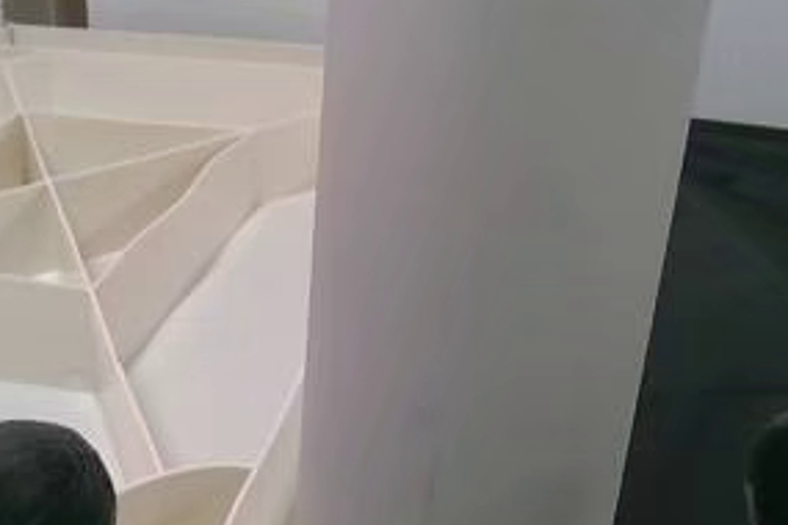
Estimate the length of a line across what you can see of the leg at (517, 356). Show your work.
Actual size ≈ 3.6 cm
Edge pixels: (311, 335), (641, 369)
Size in the image = √((641 - 311)² + (369 - 335)²) = 332 px
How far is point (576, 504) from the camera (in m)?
0.123
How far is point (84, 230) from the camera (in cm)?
40.7
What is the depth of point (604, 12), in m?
0.102
